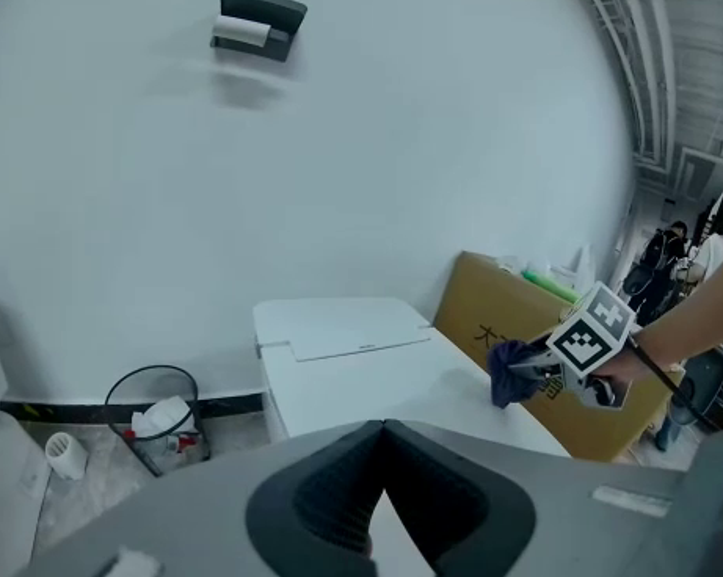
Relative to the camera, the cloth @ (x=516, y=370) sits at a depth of 31.8 cm.
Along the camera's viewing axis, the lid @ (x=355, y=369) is 36.3 cm out.
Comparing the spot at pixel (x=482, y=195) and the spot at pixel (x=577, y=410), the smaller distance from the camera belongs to the spot at pixel (x=577, y=410).
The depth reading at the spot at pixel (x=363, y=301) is 58.6 cm.
